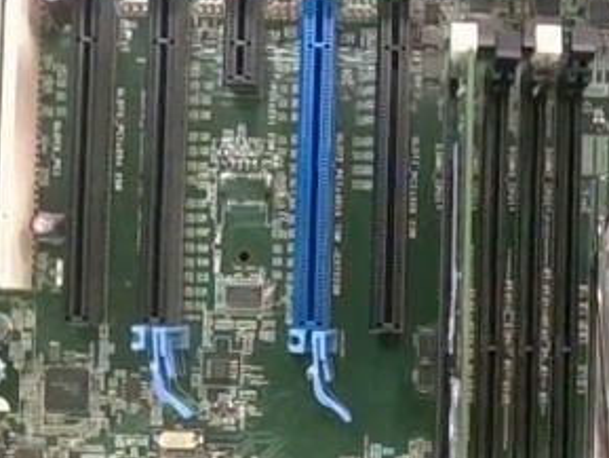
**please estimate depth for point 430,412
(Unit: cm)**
Around 22.2 centimetres

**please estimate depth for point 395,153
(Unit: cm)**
Around 22.9 centimetres

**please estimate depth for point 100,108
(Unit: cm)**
Around 23.7 centimetres

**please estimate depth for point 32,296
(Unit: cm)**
Around 23.8 centimetres

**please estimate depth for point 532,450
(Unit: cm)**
Around 21.6 centimetres

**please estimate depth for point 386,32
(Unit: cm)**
Around 22.8 centimetres

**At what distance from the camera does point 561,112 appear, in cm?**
Around 22.5 centimetres

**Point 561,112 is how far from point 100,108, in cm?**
Around 12.6 centimetres

